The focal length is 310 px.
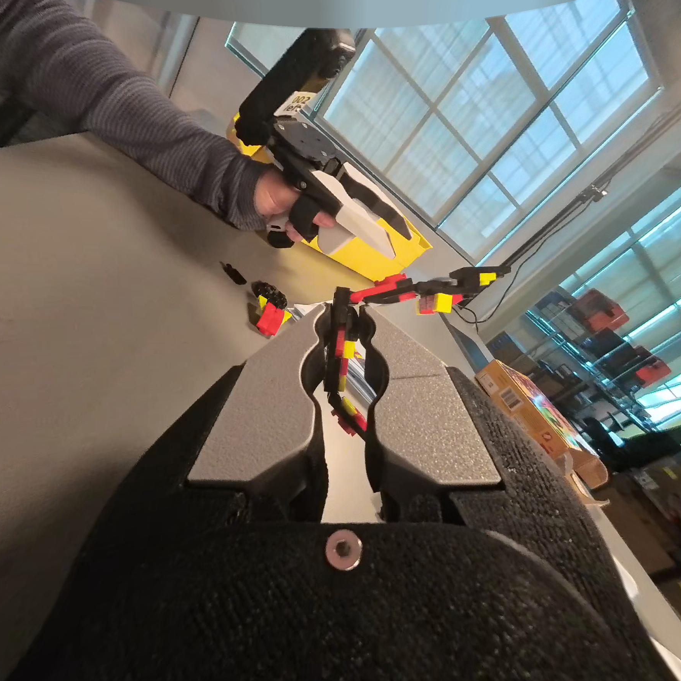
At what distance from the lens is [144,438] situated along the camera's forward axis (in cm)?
13.7

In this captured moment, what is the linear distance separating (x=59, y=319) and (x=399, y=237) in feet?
1.331

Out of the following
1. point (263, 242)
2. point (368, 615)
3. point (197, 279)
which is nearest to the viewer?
point (368, 615)

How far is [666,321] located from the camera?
423.1cm

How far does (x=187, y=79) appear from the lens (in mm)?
2174

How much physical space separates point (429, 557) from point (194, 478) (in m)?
0.048

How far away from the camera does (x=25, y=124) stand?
3.602 feet

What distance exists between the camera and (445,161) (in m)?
2.784

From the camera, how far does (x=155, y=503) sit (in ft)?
0.203

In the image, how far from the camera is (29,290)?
149 millimetres

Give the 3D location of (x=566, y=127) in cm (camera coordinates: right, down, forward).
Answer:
(204.8, -193.0, 272.0)

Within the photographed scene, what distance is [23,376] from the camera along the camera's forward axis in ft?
0.409

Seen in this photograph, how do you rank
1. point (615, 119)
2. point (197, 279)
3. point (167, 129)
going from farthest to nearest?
point (615, 119), point (167, 129), point (197, 279)

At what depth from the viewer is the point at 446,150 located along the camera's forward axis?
8.955 ft

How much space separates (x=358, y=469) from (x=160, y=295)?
169mm

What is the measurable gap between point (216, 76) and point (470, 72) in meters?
1.946

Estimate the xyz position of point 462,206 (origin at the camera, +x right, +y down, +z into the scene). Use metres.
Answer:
(1.233, -1.354, 3.071)

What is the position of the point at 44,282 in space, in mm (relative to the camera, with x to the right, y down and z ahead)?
(-147, -29, 156)

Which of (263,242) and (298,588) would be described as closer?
(298,588)

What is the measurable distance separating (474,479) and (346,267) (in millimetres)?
436

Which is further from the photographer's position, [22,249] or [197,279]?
[197,279]

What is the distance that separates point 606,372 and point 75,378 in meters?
5.246

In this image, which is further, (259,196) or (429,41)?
(429,41)
